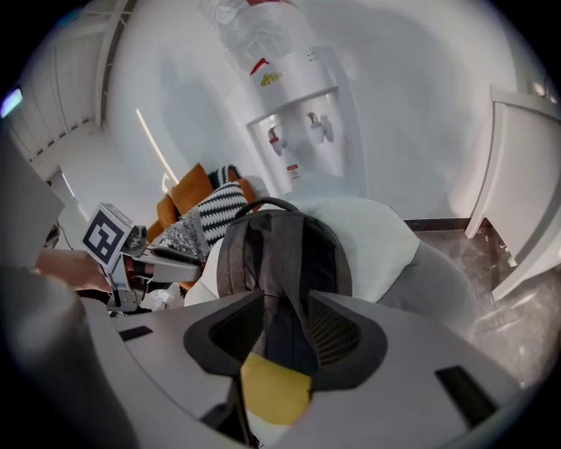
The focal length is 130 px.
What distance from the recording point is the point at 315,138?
0.28 meters

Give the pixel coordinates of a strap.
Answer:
(283, 263)

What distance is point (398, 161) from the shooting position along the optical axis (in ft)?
1.40

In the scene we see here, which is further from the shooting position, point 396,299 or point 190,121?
point 190,121

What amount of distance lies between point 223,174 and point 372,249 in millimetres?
846

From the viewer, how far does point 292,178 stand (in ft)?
1.27

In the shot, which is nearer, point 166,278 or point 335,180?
point 166,278

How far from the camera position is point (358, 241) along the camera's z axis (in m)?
0.24

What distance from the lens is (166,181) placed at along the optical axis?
1.17 metres

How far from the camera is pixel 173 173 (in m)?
1.02

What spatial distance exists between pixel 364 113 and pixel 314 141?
335 mm

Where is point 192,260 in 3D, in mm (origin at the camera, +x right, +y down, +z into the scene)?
(-150, 57, 189)

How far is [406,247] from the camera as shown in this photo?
19.7cm

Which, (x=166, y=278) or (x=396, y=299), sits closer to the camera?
(x=166, y=278)

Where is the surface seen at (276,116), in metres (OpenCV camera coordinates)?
(-0.017, -0.260, 0.259)

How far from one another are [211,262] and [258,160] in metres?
0.39

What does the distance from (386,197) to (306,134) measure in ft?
1.76

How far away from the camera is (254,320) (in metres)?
0.09
